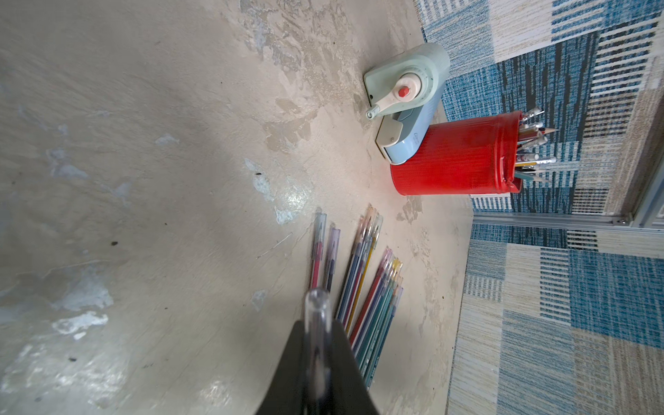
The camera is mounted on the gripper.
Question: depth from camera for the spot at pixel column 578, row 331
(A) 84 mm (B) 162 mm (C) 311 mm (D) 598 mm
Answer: (D)

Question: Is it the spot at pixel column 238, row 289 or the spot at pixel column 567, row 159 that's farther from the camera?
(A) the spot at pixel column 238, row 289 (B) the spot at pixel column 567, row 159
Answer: (B)

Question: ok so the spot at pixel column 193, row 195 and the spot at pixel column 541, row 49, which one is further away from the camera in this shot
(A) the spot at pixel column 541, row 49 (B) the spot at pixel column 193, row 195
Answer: (A)

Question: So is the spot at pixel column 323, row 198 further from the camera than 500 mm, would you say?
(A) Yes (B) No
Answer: (B)

